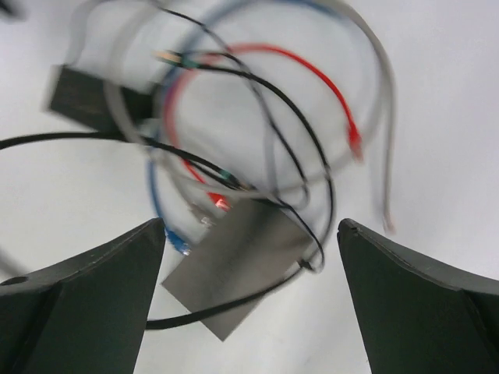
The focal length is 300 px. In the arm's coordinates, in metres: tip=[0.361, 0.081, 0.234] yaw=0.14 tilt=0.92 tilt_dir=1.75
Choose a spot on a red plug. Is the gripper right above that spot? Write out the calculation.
Red plug: pixel (218, 201)
Spot straight below the gripper: (259, 206)
Offset right in the image ≈ -0.049 m
Offset up in the image ≈ 0.005 m
Image right, in the arm's axes = (cos(yaw), sin(yaw)) = (cos(0.14), sin(0.14)) = (0.990, 0.140)
Image up, in the arm's axes = (-sin(yaw), cos(yaw)) = (-0.140, 0.990)
Move = offset right × image right + offset up × image up = -0.049 × (0.990, 0.140) + 0.005 × (-0.140, 0.990) = (-0.049, -0.002) m
Goal = tip + move = (0.361, 0.081) + (-0.049, -0.002) = (0.312, 0.079) m
Distance to move = √((-0.049)² + (-0.002)²) = 0.049 m
Lined up (within 0.02 m)? 0.049 ≥ 0.02, so no
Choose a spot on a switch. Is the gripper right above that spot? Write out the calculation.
Switch: pixel (242, 265)
Spot straight below the gripper: (259, 206)
Offset right in the image ≈ -0.021 m
Offset up in the image ≈ -0.068 m
Image right, in the arm's axes = (cos(yaw), sin(yaw)) = (cos(0.14), sin(0.14)) = (0.990, 0.140)
Image up, in the arm's axes = (-sin(yaw), cos(yaw)) = (-0.140, 0.990)
Move = offset right × image right + offset up × image up = -0.021 × (0.990, 0.140) + (-0.068) × (-0.140, 0.990) = (-0.011, -0.070) m
Goal = tip + move = (0.361, 0.081) + (-0.011, -0.070) = (0.350, 0.011) m
Distance to move = √((-0.011)² + (-0.070)²) = 0.071 m
Lined up (within 0.02 m)? 0.071 ≥ 0.02, so no
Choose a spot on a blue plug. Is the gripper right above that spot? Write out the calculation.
Blue plug: pixel (179, 243)
Spot straight below the gripper: (259, 206)
Offset right in the image ≈ -0.096 m
Offset up in the image ≈ -0.045 m
Image right, in the arm's axes = (cos(yaw), sin(yaw)) = (cos(0.14), sin(0.14)) = (0.990, 0.140)
Image up, in the arm's axes = (-sin(yaw), cos(yaw)) = (-0.140, 0.990)
Move = offset right × image right + offset up × image up = -0.096 × (0.990, 0.140) + (-0.045) × (-0.140, 0.990) = (-0.089, -0.058) m
Goal = tip + move = (0.361, 0.081) + (-0.089, -0.058) = (0.272, 0.023) m
Distance to move = √((-0.089)² + (-0.058)²) = 0.106 m
Lined up (within 0.02 m)? 0.106 ≥ 0.02, so no
